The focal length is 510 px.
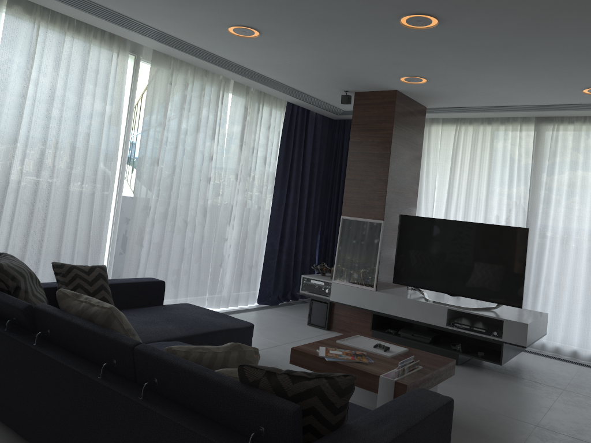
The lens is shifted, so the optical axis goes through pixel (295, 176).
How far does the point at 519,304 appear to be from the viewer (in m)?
4.45

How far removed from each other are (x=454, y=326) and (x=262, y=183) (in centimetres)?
271

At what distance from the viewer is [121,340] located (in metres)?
2.15

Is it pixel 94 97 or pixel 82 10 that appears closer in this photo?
pixel 82 10

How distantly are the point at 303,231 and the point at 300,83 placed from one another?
2235 millimetres

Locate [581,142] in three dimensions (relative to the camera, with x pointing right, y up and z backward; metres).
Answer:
(3.09, 0.37, -5.52)

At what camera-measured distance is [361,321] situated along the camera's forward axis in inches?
203

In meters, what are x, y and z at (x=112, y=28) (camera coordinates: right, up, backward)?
(-1.53, 1.23, -4.27)

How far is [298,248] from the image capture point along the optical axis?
6799 millimetres

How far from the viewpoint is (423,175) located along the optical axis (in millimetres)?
6543

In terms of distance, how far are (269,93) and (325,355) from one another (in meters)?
3.61

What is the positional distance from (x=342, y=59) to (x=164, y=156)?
196cm

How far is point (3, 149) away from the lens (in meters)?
3.86

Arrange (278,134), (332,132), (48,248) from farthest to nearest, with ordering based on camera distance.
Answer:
(332,132) → (278,134) → (48,248)

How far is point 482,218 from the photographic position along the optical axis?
6081 millimetres

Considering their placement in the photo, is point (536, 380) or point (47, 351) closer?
point (47, 351)

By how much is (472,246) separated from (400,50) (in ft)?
6.50

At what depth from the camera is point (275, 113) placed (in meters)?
6.30

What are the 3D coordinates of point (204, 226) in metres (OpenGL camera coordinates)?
(-0.97, -0.53, -5.40)

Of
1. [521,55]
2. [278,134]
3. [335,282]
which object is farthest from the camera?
[278,134]

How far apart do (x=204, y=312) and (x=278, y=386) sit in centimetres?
249

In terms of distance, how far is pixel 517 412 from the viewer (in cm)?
355

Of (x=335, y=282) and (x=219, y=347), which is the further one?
(x=335, y=282)
